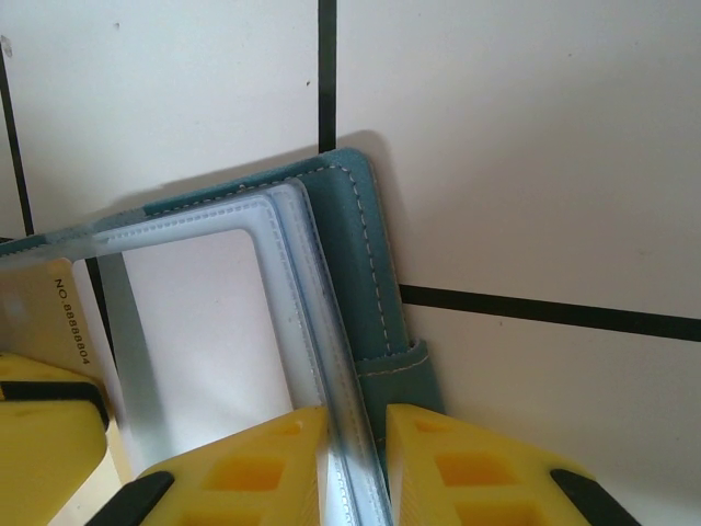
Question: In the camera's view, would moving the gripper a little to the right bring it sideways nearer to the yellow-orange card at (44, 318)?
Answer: no

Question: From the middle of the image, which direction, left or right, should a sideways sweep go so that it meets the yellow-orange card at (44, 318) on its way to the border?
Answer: left

